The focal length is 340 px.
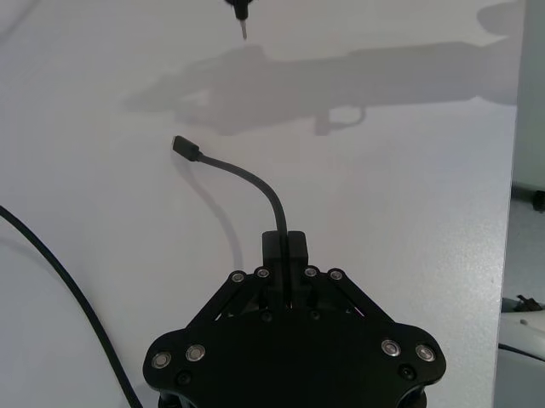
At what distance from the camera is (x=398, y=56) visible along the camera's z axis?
29.9 centimetres

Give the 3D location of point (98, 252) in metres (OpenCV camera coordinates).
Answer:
(-0.128, 0.034, 0.245)

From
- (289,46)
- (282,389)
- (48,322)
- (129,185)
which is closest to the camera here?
(282,389)

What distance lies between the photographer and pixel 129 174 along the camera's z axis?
0.900 ft

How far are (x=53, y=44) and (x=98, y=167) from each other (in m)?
0.196

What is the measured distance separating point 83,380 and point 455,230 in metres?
0.255

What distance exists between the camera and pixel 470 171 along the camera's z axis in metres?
0.239

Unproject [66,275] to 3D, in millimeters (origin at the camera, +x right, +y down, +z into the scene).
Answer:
(-146, 50, 237)

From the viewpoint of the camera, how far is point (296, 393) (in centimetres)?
9.0

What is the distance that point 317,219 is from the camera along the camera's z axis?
0.769 ft

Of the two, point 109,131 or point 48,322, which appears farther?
point 109,131

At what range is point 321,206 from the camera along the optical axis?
0.239 meters

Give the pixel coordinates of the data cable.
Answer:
(232, 168)

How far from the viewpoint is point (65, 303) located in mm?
230

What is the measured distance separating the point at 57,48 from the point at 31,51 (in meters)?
0.029

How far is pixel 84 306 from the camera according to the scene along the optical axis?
224mm

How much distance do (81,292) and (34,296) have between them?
0.121 feet

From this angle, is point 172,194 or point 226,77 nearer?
point 172,194
